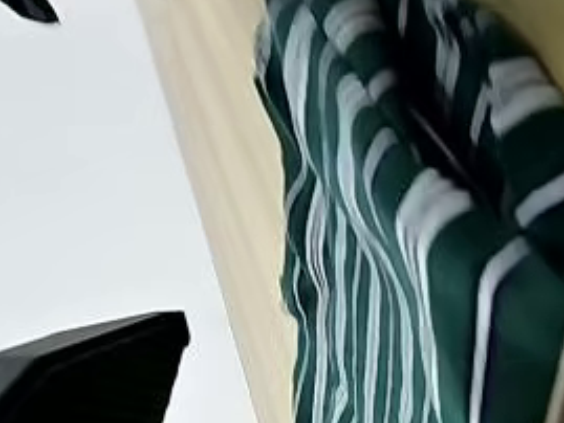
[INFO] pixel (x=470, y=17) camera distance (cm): 13.3
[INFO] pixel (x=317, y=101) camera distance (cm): 17.1
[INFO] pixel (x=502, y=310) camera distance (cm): 10.8
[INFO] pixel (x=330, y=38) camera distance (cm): 16.6
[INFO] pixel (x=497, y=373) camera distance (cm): 11.5
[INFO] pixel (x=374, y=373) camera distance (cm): 20.0
